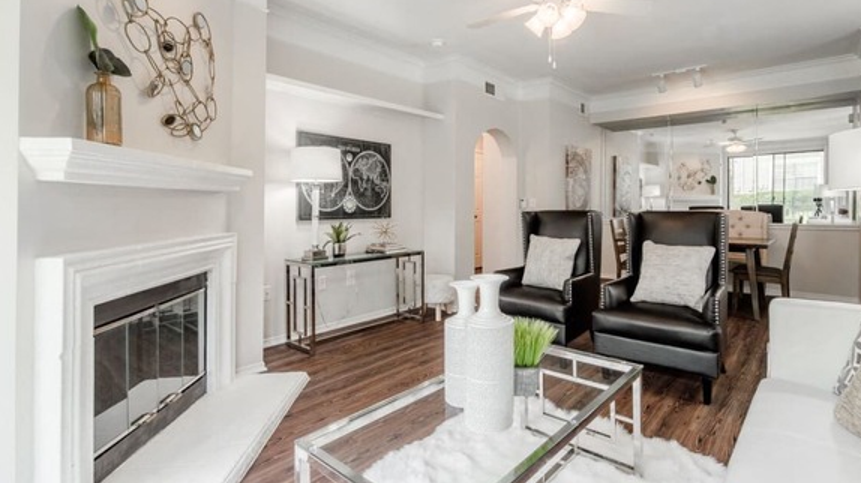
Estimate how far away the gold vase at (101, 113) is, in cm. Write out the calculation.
Opposite edges: (103, 72), (103, 143)
True size ≈ 25.2 cm
Apparent size = 143 - 72 = 71 px
Focal length ≈ 450 px
Distance = focal length * true size / apparent size = 450 * 25.2 / 71 = 159.7 cm
